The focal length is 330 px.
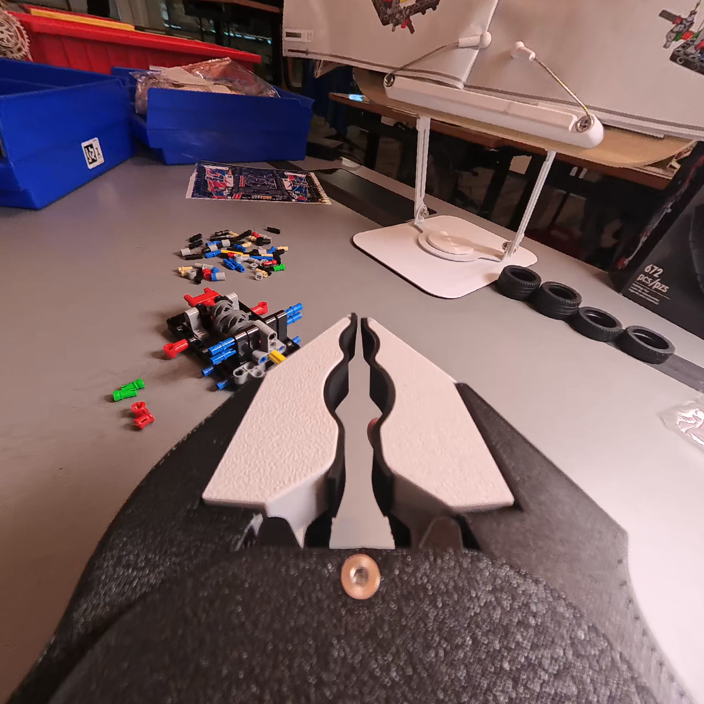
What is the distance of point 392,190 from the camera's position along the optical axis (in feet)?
1.99

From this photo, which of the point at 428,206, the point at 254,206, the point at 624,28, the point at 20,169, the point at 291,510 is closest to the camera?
the point at 291,510

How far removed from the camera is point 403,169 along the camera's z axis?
7.133 ft

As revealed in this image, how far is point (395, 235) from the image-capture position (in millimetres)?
436

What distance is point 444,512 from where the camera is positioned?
0.208ft

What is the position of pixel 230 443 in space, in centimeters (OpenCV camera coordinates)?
(-2.8, 2.1, 7.7)

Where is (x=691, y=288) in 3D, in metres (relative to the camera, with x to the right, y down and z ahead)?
(0.368, -0.070, 0.339)

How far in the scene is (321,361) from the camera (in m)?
0.10

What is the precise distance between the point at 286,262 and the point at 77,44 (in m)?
0.62

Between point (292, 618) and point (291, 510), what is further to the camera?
point (291, 510)

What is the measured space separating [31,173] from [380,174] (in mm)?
539

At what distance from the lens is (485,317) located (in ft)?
1.06

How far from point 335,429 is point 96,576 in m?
0.05

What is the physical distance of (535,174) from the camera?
1.45m

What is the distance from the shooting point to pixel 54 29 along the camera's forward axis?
53.4 cm

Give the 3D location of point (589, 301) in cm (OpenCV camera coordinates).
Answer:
(28.0, -6.0, 37.3)

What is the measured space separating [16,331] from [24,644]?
0.20 metres

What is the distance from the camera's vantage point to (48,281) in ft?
0.93

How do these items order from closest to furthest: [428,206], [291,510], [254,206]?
[291,510] → [254,206] → [428,206]

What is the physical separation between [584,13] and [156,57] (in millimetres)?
756

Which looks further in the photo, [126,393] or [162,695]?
[126,393]

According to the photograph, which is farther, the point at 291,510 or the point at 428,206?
the point at 428,206

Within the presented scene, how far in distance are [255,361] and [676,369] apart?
377mm
